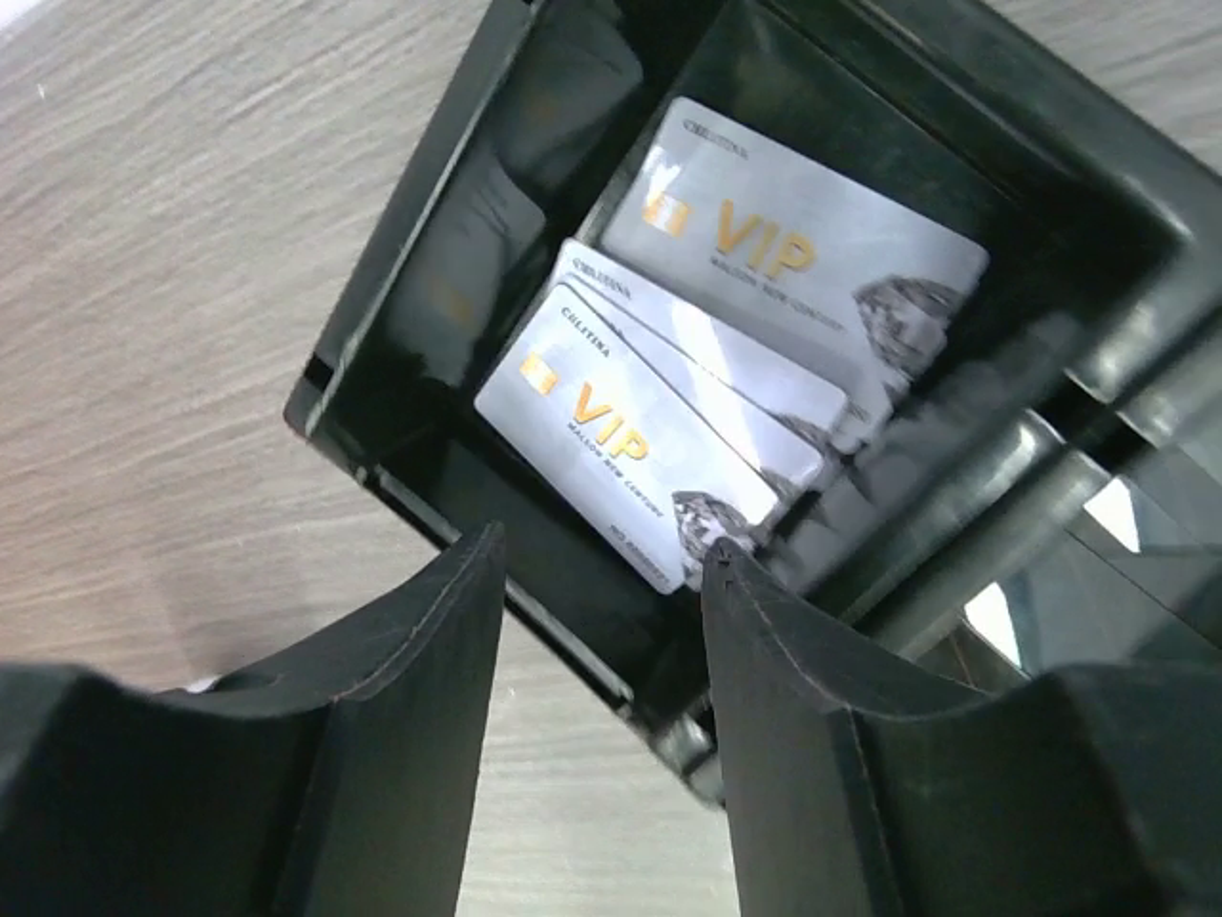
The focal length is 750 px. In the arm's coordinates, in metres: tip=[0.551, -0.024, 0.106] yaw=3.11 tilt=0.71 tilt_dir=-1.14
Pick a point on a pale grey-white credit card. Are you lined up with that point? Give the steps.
Pale grey-white credit card: at (625, 449)
Where the gripper would land if lowered straight down: (686, 469)
Error right in the image ≈ -0.017 m
Error up in the image ≈ 0.004 m
Image right, in the arm's axes = (cos(yaw), sin(yaw)) = (cos(3.11), sin(3.11)) = (-1.000, 0.032)
Image up, in the arm's axes = (-sin(yaw), cos(yaw)) = (-0.032, -1.000)
Move = error right × image right + error up × image up = -0.017 × (-1.000, 0.032) + 0.004 × (-0.032, -1.000) = (0.017, -0.005) m
Goal = tip + move = (0.551, -0.024) + (0.017, -0.005) = (0.568, -0.029) m
Distance to move = √(0.017² + (-0.005)²) = 0.018 m
Lined up (within 0.02 m)? 0.018 < 0.02, so yes
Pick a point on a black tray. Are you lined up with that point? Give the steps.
Black tray: at (1079, 362)
Where the gripper would land if lowered straight down: (686, 469)
Error right in the image ≈ 0.080 m
Error up in the image ≈ 0.041 m
Image right, in the arm's axes = (cos(yaw), sin(yaw)) = (cos(3.11), sin(3.11)) = (-1.000, 0.032)
Image up, in the arm's axes = (-sin(yaw), cos(yaw)) = (-0.032, -1.000)
Move = error right × image right + error up × image up = 0.080 × (-1.000, 0.032) + 0.041 × (-0.032, -1.000) = (-0.081, -0.038) m
Goal = tip + move = (0.551, -0.024) + (-0.081, -0.038) = (0.470, -0.062) m
Distance to move = √((-0.081)² + (-0.038)²) = 0.089 m
Lined up (within 0.02 m)? 0.089 ≥ 0.02, so no
